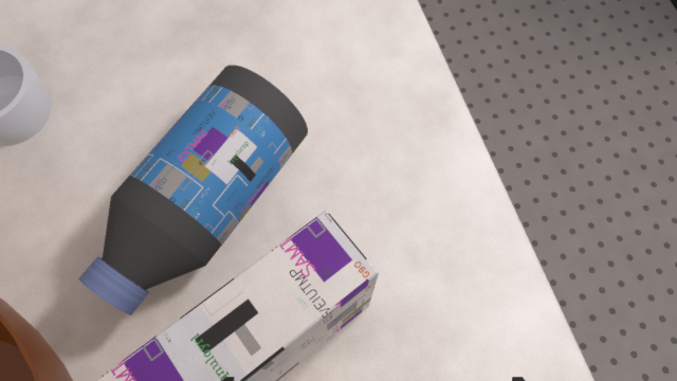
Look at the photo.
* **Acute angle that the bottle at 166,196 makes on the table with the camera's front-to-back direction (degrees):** 34
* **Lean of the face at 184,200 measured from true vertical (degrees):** 65
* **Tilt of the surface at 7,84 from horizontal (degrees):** 0
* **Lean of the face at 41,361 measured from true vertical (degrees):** 4
